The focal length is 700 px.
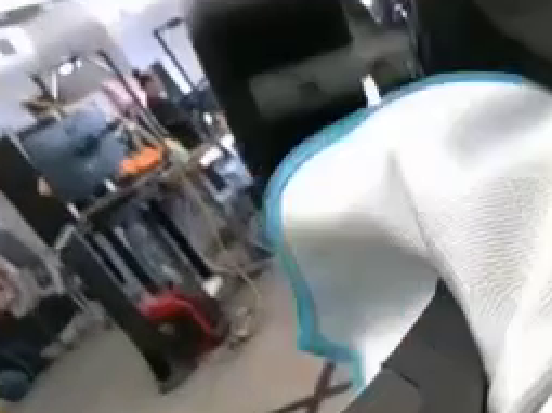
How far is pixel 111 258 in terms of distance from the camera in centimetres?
365.9

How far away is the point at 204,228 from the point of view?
4047 millimetres

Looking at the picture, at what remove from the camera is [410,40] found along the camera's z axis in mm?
179

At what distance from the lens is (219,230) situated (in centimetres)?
407.6

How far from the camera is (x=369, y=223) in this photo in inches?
4.08

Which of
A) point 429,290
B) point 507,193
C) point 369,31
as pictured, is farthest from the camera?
point 369,31

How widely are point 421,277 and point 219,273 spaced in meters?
3.938

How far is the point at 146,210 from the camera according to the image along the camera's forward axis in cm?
382.9

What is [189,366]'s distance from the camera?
359.4cm

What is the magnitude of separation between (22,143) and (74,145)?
0.715 feet

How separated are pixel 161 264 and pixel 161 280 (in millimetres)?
80

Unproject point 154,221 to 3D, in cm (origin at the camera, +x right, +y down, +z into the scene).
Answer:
(-59.7, 7.6, 386.4)

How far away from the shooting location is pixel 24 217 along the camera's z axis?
3.844 m

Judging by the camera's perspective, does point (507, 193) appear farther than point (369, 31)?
No

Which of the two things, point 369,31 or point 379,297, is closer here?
point 379,297

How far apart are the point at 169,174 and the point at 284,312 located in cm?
97.9

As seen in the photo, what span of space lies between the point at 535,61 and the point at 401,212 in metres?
0.076

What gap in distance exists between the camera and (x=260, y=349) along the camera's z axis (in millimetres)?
3324

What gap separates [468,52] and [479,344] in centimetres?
10.8

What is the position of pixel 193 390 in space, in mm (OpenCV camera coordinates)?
(-353, 837, 3380)

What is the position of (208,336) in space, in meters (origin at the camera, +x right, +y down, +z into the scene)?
(-0.310, 0.640, 3.648)

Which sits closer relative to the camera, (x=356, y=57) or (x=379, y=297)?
(x=379, y=297)

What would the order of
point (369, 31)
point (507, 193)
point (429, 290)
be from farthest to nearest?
point (369, 31), point (429, 290), point (507, 193)
